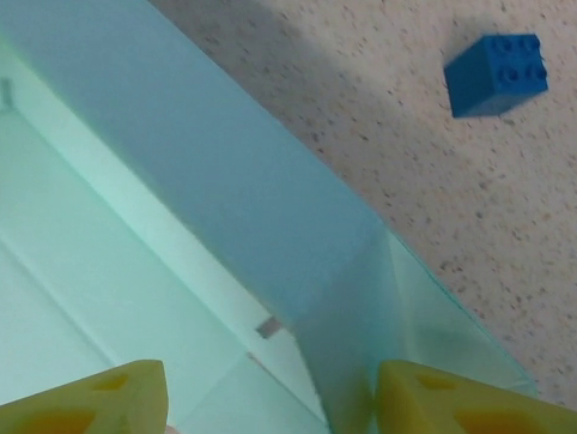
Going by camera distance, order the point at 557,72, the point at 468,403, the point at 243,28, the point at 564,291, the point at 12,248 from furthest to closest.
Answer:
the point at 557,72 > the point at 564,291 > the point at 243,28 > the point at 12,248 > the point at 468,403

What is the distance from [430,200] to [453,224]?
18 millimetres

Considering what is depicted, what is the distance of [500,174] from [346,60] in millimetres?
111

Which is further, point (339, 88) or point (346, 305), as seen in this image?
point (339, 88)

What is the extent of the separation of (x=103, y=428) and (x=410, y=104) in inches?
9.58

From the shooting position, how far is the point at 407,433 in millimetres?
76

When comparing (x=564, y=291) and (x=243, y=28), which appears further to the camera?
(x=564, y=291)

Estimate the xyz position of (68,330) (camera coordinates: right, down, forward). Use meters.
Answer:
(-0.089, 0.046, 0.186)

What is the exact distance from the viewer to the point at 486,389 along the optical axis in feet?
0.26

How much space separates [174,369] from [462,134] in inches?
7.92

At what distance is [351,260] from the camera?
0.09 m

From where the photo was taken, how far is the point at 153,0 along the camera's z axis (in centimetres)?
24.3

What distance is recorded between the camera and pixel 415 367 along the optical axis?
8.6 cm

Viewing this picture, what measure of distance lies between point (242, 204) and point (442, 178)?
20.3 cm

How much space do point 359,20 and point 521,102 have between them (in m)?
0.10

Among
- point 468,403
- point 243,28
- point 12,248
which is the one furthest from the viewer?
point 243,28

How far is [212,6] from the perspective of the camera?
0.25 metres

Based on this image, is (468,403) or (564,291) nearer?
(468,403)

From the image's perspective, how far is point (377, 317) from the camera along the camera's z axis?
9.9cm

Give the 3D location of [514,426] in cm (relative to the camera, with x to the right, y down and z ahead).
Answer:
(3.4, 3.1, 7.2)

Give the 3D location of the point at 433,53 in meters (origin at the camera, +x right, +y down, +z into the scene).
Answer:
(0.085, -0.096, 0.277)

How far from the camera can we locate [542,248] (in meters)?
0.28

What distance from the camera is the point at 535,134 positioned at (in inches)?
11.23
